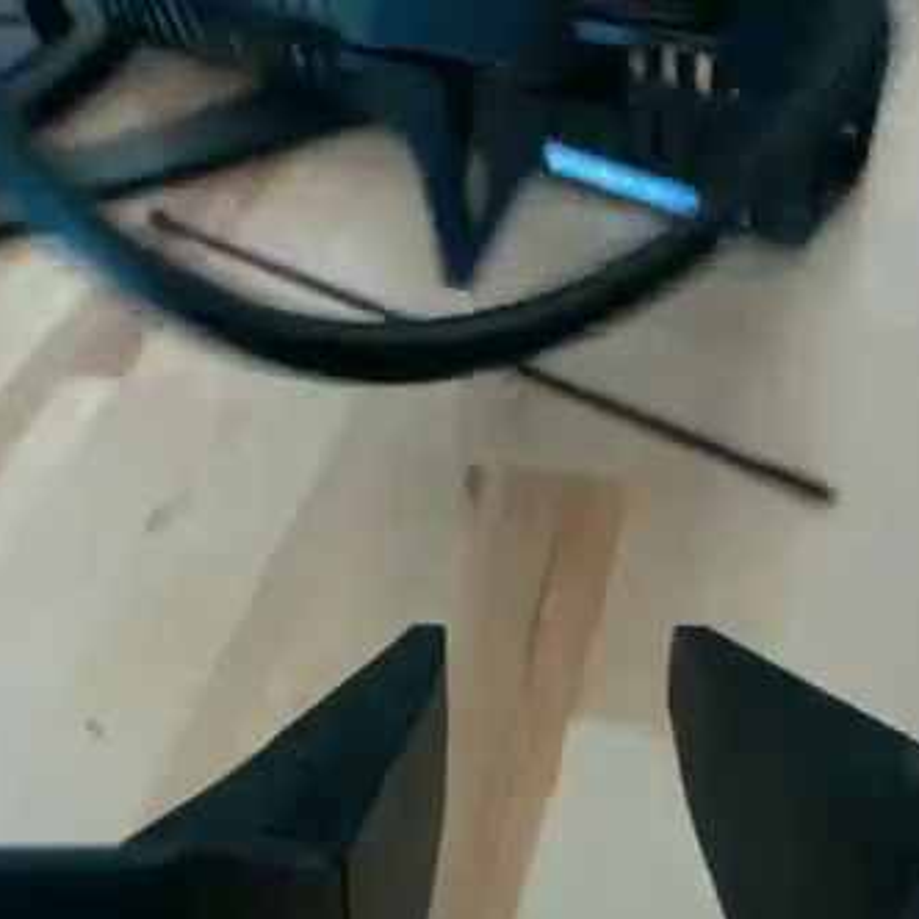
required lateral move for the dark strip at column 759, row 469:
right
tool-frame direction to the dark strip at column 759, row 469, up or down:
down
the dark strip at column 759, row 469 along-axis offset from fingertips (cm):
15.7
